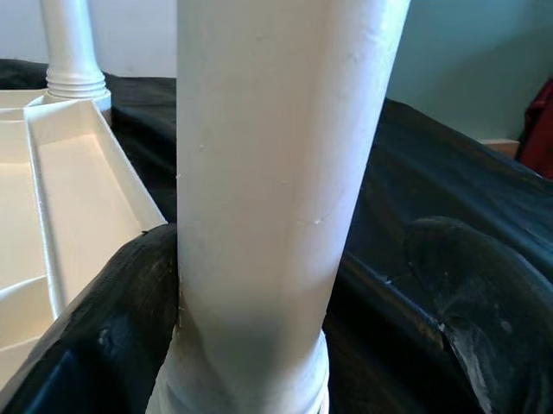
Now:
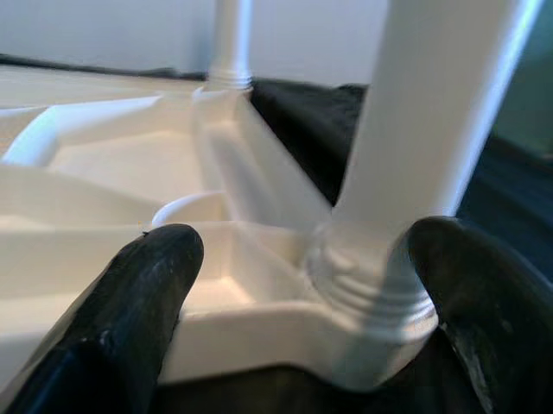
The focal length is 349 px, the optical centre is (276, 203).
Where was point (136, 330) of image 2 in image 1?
on the gripper
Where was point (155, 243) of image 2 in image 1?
on the gripper
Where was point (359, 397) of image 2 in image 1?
out of view
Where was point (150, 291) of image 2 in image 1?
on the gripper
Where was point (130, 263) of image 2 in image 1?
on the gripper
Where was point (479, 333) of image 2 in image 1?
on the gripper
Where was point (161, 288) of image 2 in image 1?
on the gripper
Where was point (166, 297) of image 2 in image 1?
on the gripper
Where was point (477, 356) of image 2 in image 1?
on the gripper
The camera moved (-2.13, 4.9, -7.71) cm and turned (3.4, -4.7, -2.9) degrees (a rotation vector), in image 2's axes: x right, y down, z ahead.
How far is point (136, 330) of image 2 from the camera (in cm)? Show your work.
In image 1: it moves with the camera, so can't triangulate
Estimated depth ≈ 6.3 cm
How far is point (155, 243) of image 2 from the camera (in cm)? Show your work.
In image 1: it moves with the camera, so can't triangulate
Estimated depth ≈ 8.1 cm
